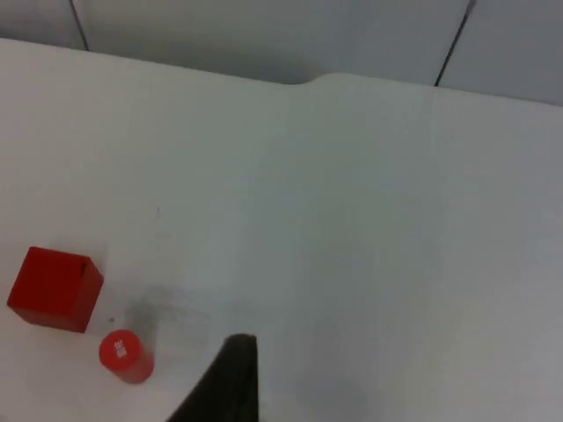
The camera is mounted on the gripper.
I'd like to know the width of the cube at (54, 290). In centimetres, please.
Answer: It measures about 6.4 centimetres.
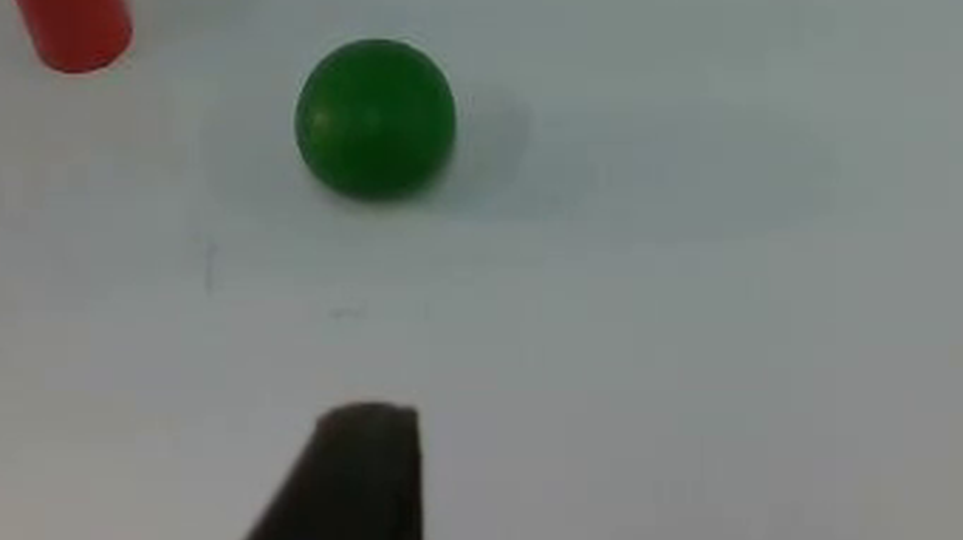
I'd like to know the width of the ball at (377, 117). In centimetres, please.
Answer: It measures about 4.3 centimetres.
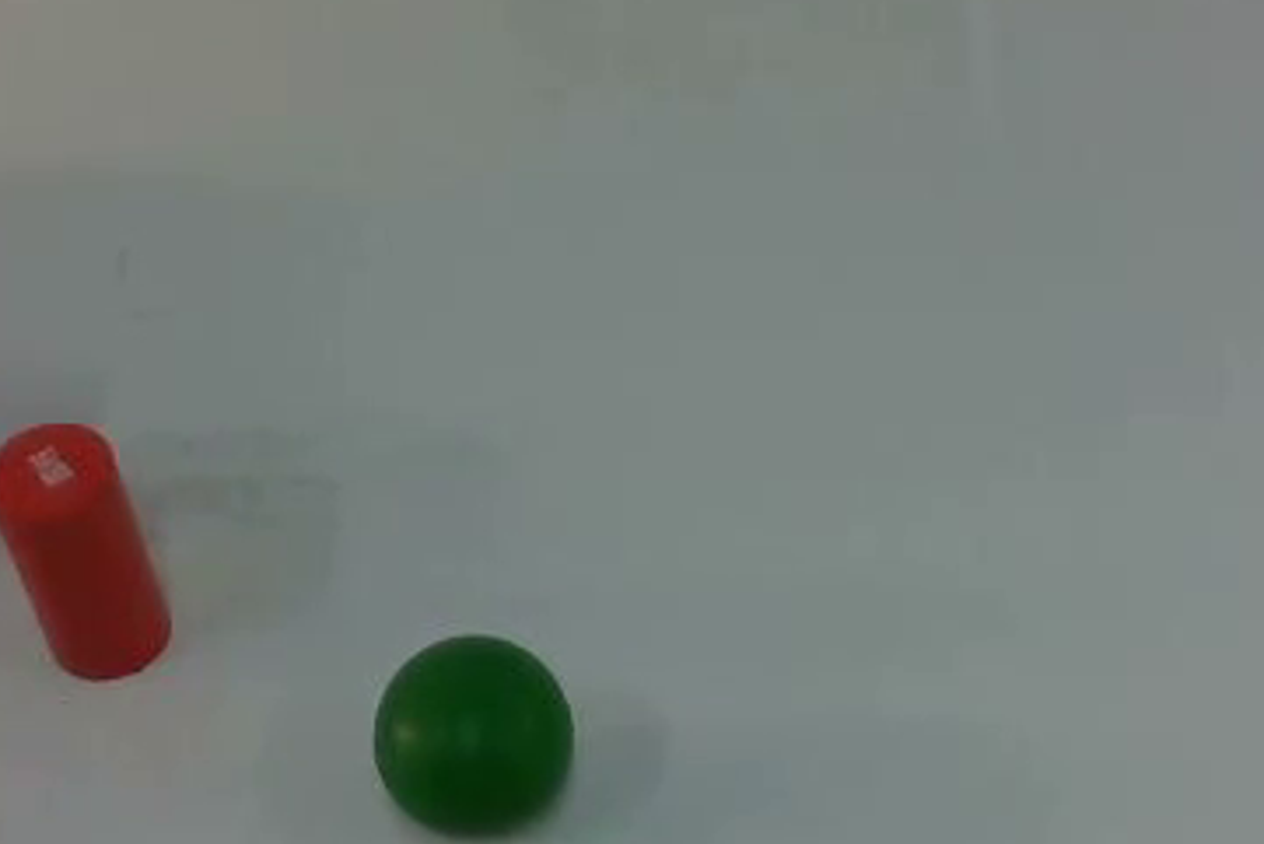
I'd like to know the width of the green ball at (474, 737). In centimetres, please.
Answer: It measures about 4.3 centimetres.
